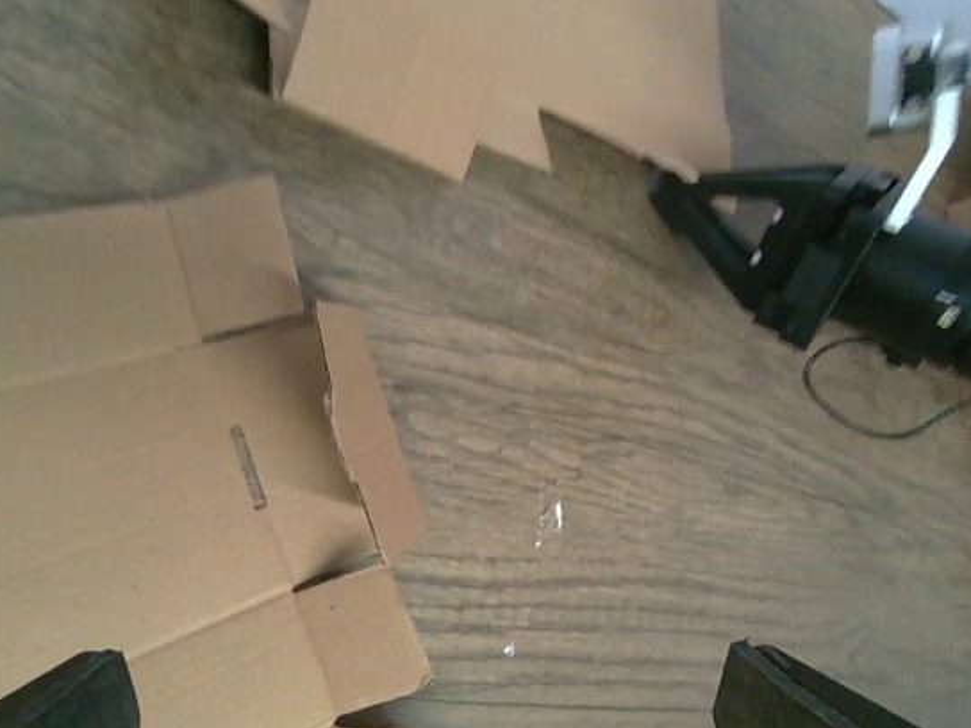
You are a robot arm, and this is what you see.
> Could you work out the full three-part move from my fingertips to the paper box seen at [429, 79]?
Right 0.2 cm, then up 8.3 cm, then forward 22.9 cm
